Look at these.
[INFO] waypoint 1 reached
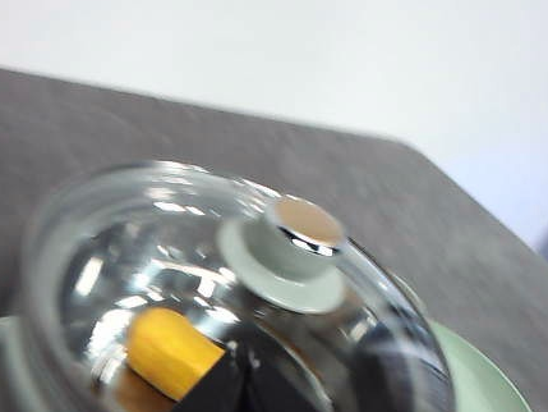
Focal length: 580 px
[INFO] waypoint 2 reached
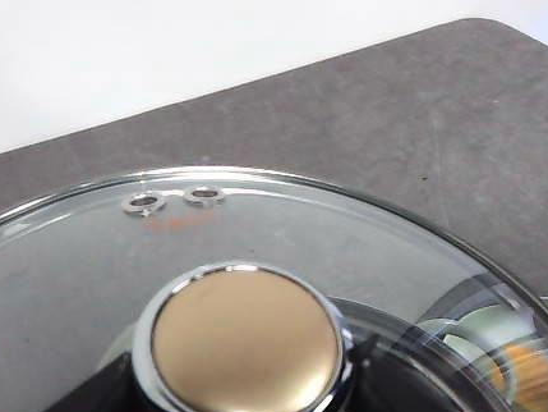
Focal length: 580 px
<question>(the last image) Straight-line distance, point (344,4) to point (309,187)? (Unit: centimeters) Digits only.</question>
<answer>68.0</answer>
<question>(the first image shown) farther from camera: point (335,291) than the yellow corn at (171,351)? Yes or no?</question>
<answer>No</answer>
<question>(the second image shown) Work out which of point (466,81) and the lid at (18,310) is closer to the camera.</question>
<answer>lid at (18,310)</answer>
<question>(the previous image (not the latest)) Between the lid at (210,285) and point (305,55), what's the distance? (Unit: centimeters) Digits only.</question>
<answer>60.6</answer>
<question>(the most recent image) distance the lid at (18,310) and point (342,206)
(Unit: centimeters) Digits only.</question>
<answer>11.4</answer>
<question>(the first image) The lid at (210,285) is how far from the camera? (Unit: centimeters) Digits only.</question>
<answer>38.3</answer>
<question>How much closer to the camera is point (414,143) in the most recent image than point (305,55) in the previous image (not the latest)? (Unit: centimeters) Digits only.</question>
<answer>16.5</answer>
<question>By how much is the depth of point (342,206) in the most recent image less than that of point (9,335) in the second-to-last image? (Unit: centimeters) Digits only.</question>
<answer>3.5</answer>
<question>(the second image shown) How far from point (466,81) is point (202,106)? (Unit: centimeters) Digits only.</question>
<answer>38.5</answer>
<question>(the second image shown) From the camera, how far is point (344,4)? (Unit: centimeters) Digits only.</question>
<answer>83.3</answer>
